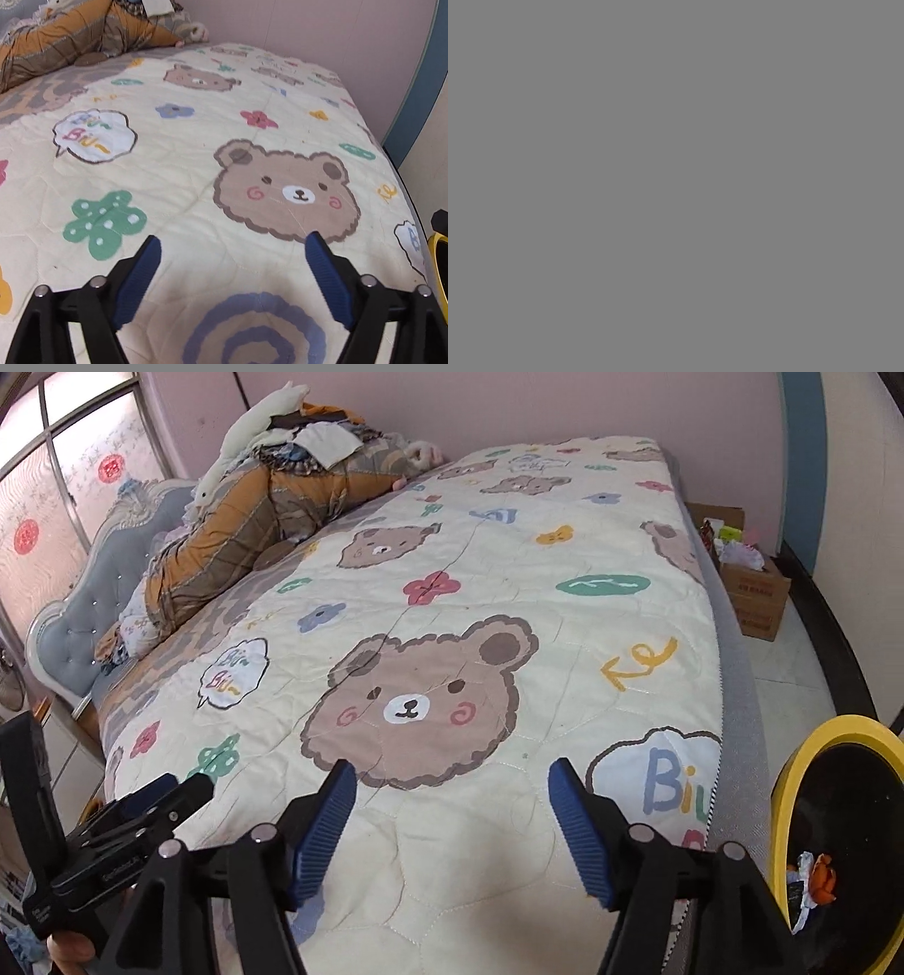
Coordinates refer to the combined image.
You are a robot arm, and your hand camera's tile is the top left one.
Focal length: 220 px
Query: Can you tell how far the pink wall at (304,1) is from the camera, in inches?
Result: The range from the camera to the pink wall at (304,1) is 42.9 inches.
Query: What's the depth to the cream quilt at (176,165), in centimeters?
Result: The cream quilt at (176,165) appears at a camera distance of 29.9 centimeters.
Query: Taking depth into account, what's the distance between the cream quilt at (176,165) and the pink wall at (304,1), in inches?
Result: The 3D distance between the cream quilt at (176,165) and the pink wall at (304,1) comes to 63.8 inches.
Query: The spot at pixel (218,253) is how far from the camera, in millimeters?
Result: The spot at pixel (218,253) lies at roughly 205 millimeters from the camera.
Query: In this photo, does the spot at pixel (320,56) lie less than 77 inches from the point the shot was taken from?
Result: Yes.
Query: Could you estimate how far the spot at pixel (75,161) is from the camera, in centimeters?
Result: From the viewpoint of this photo, the spot at pixel (75,161) is 26.1 centimeters away.
